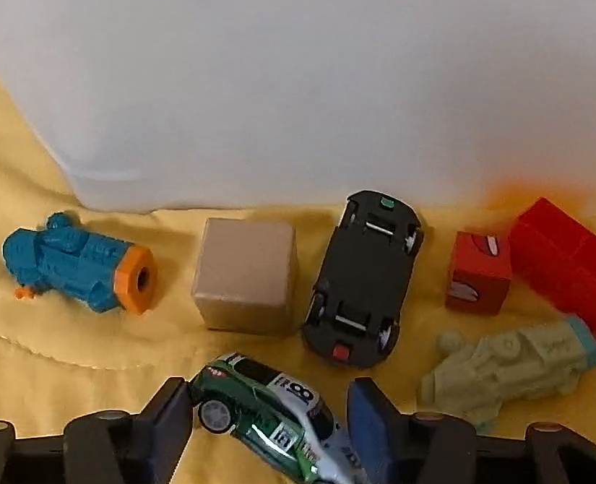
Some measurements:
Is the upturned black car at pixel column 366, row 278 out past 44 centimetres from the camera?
no
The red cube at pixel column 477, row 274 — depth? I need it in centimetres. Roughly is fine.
18 centimetres or so.
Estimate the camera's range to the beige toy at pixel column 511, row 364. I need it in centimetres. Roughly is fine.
About 17 centimetres.
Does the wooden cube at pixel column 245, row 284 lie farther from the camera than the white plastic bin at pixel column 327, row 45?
yes
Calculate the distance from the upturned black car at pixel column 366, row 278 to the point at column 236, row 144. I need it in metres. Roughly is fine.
~0.06 metres
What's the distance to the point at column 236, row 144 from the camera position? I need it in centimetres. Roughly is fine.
Roughly 18 centimetres.
